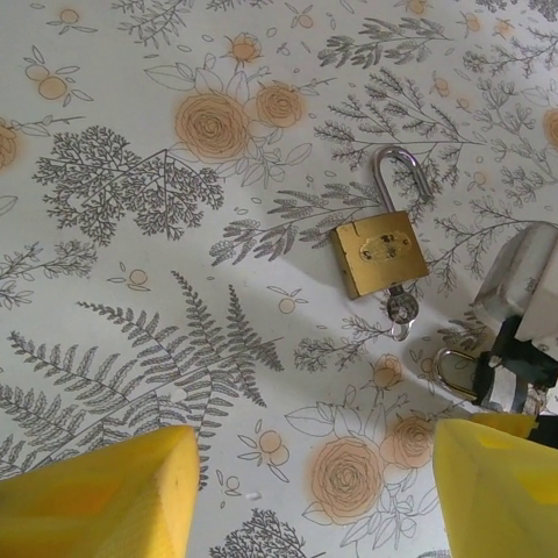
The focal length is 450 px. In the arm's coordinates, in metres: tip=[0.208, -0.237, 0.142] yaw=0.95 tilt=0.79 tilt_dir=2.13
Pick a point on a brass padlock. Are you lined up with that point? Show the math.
Brass padlock: pixel (378, 250)
Spot straight below the gripper: (217, 424)
Gap right in the image ~ 0.077 m
Gap up in the image ~ 0.086 m
Image right, in the arm's axes = (cos(yaw), sin(yaw)) = (cos(0.95), sin(0.95)) = (0.582, 0.813)
Image up, in the arm's axes = (-sin(yaw), cos(yaw)) = (-0.813, 0.582)
Move = gap right * image right + gap up * image up = 0.077 * (0.582, 0.813) + 0.086 * (-0.813, 0.582) = (-0.025, 0.113) m
New position = tip + move = (0.208, -0.237) + (-0.025, 0.113) = (0.183, -0.124) m
Distance to move = sqrt((-0.025)**2 + 0.113**2) = 0.116 m
Lined up (within 0.02 m)? 0.116 >= 0.02, so no
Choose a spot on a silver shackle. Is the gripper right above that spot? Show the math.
Silver shackle: pixel (393, 151)
Spot straight below the gripper: (217, 424)
Gap right in the image ~ 0.097 m
Gap up in the image ~ 0.154 m
Image right, in the arm's axes = (cos(yaw), sin(yaw)) = (cos(0.95), sin(0.95)) = (0.582, 0.813)
Image up, in the arm's axes = (-sin(yaw), cos(yaw)) = (-0.813, 0.582)
Move = gap right * image right + gap up * image up = 0.097 * (0.582, 0.813) + 0.154 * (-0.813, 0.582) = (-0.069, 0.168) m
New position = tip + move = (0.208, -0.237) + (-0.069, 0.168) = (0.139, -0.069) m
Distance to move = sqrt((-0.069)**2 + 0.168**2) = 0.182 m
Lined up (within 0.02 m)? 0.182 >= 0.02, so no
